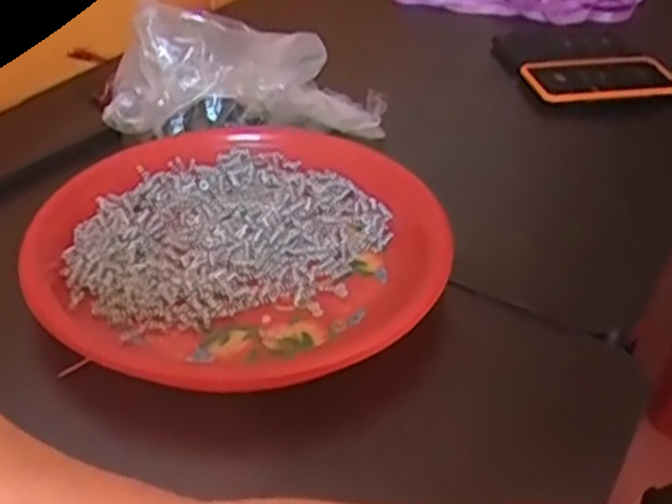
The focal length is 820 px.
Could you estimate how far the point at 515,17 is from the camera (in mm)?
817

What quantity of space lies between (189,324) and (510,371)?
17.9 cm

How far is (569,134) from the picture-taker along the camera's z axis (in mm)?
666

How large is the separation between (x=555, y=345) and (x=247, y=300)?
0.171m

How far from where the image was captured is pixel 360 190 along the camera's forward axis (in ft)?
1.803

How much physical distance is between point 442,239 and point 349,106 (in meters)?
0.180

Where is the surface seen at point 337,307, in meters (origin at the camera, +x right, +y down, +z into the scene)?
(0.001, 0.031, 0.466)

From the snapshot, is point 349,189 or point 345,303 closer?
point 345,303

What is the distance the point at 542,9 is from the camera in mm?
798

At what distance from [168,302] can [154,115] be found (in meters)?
0.166

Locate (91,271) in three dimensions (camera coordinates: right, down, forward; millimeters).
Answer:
(-139, 11, 475)

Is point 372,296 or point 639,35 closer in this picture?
point 372,296

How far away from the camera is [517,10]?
810 mm

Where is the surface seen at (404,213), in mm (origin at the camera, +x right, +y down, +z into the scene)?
(43, -25, 524)

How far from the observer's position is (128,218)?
513 mm

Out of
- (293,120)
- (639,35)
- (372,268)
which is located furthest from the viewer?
(639,35)

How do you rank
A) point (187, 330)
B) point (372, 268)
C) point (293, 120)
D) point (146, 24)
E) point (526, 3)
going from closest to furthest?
1. point (187, 330)
2. point (372, 268)
3. point (146, 24)
4. point (293, 120)
5. point (526, 3)

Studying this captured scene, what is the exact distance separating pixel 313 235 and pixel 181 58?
160 millimetres

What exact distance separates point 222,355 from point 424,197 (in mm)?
164

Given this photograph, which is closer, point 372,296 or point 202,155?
point 372,296

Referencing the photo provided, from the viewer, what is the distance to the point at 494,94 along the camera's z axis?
28.34 inches

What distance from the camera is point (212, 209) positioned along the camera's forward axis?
0.530 m

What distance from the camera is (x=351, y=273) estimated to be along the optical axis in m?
0.489
